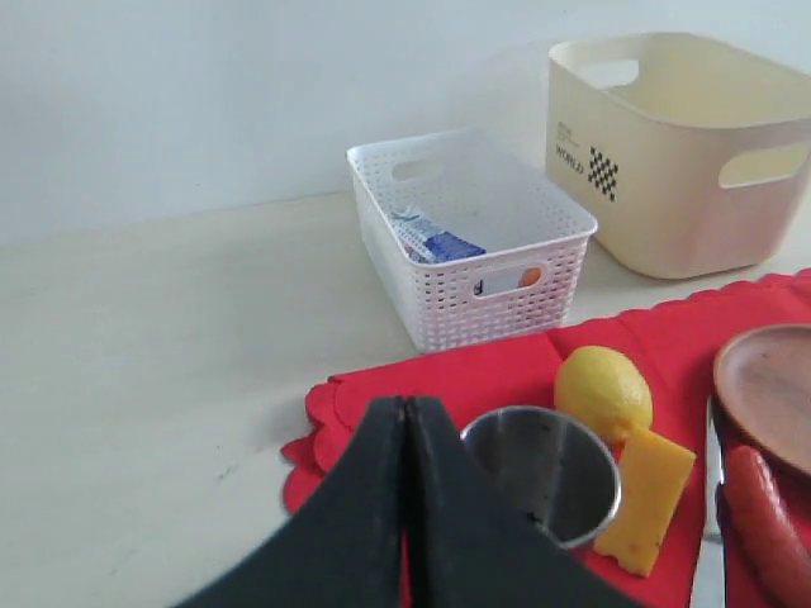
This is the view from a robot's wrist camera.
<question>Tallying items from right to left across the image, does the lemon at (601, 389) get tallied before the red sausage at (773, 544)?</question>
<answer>no</answer>
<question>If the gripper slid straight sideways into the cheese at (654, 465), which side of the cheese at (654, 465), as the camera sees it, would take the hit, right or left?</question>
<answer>left</answer>
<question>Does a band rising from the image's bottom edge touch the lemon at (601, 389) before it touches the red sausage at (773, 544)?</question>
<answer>no</answer>
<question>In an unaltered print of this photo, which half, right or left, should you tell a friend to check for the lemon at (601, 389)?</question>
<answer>right</answer>
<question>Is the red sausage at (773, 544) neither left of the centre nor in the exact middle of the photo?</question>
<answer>yes</answer>
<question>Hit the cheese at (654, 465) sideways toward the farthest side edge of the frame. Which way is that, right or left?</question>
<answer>left</answer>
